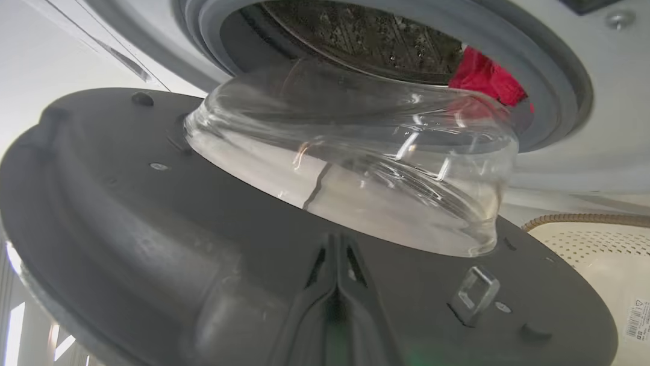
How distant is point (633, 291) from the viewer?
15.62 inches

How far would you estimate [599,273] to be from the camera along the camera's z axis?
418 mm

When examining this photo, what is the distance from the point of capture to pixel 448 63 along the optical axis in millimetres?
407

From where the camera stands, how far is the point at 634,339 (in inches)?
14.80

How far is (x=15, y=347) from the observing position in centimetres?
216.6
